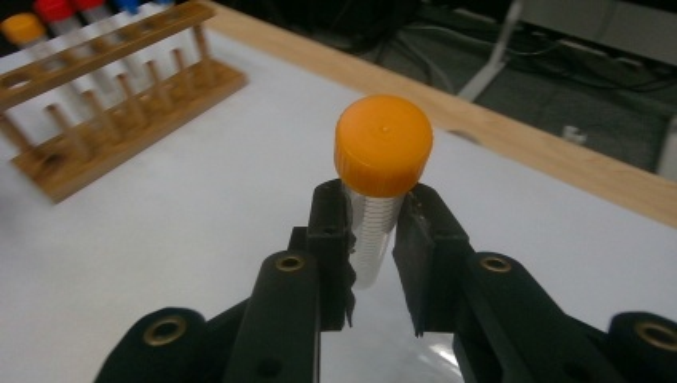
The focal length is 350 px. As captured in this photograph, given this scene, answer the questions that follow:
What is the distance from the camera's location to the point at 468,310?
7.4 centimetres

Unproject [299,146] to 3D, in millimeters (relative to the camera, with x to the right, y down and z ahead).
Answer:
(-40, -49, 365)

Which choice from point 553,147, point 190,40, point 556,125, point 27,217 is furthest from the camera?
point 556,125

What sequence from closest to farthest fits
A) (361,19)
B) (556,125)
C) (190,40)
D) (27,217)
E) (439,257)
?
(439,257), (27,217), (190,40), (556,125), (361,19)

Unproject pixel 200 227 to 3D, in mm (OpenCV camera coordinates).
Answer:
(-117, 30, 297)

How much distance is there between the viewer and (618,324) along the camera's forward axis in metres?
0.058

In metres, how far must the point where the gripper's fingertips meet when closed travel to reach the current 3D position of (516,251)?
0.232

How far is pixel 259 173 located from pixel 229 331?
280 mm

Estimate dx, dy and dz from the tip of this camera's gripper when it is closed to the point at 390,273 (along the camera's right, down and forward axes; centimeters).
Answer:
(3.3, 5.6, 16.3)

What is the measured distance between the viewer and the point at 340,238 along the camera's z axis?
7.6 cm

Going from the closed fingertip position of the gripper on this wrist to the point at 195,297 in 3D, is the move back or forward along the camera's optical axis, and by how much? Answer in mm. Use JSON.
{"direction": "forward", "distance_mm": 145}

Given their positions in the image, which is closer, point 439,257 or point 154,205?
point 439,257

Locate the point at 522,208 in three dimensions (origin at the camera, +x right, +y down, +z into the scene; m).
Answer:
(0.173, 0.015, 0.321)

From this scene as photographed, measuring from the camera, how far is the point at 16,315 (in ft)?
0.804

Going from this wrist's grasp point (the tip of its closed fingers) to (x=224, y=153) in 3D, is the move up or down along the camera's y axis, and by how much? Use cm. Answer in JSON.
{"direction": "up", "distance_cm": 4.8}

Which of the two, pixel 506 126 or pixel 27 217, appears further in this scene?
pixel 506 126

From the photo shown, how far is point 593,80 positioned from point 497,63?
46.1 centimetres

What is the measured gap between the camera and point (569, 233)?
304 millimetres

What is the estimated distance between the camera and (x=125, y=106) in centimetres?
37.9

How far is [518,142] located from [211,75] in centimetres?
36.2

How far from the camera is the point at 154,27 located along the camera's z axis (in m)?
0.350

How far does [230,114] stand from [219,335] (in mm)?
363

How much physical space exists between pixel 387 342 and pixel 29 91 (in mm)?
341

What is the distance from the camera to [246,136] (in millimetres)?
372

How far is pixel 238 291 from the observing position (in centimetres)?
26.2

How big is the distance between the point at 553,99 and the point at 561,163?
133.1 centimetres

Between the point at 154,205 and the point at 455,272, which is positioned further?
the point at 154,205
